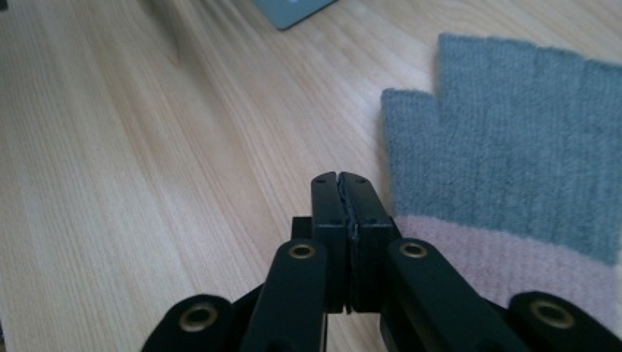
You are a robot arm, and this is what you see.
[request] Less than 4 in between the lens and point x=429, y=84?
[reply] No.
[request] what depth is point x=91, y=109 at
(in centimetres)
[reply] 18 cm.
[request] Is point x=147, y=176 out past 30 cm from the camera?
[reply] No.
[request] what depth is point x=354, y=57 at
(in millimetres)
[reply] 177 mm.
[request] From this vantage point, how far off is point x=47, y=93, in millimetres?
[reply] 188 mm.
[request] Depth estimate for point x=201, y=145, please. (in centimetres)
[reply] 17 cm.
